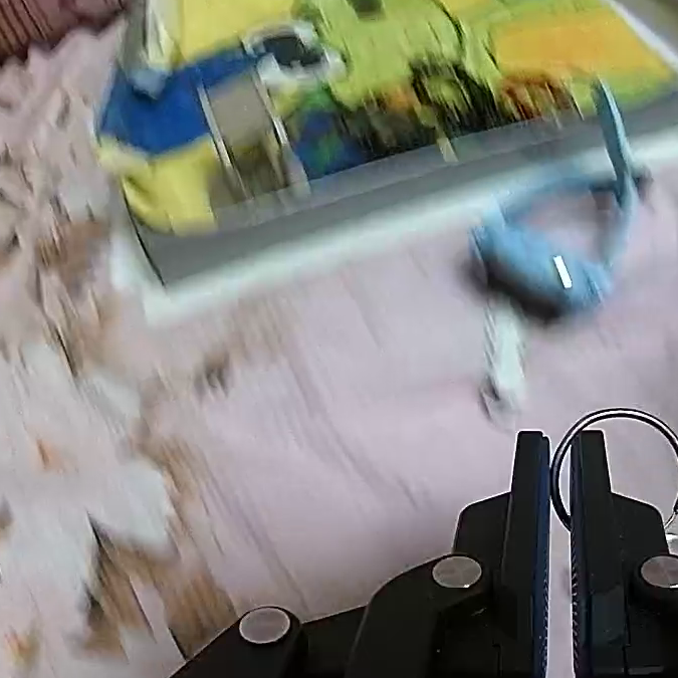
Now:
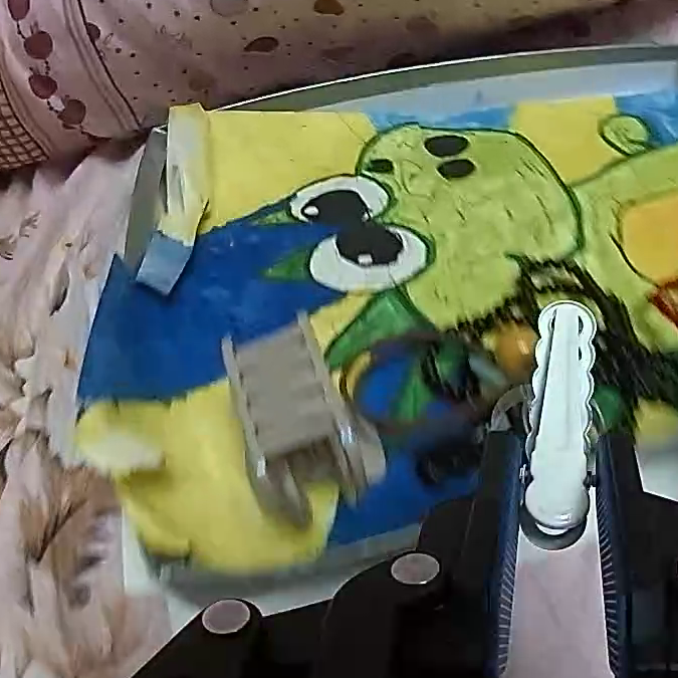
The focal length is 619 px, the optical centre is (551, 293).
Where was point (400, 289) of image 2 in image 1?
[324, 87]
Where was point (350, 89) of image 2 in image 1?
out of view
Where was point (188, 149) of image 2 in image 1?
[164, 5]
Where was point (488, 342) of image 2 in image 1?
[386, 111]
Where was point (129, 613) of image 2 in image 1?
[112, 300]
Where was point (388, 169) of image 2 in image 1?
[316, 13]
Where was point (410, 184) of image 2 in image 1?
[333, 22]
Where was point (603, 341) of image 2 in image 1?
[469, 107]
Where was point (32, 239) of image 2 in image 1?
[33, 90]
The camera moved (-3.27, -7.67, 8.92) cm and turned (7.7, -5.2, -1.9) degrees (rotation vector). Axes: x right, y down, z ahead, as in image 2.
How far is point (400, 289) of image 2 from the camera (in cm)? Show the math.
Same point in image 1: (324, 87)
Lens distortion: too large to triangulate
Depth ≈ 26.0 cm
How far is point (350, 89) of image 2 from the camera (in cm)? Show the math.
Same point in image 1: out of view, so can't triangulate
Depth ≈ 32.0 cm
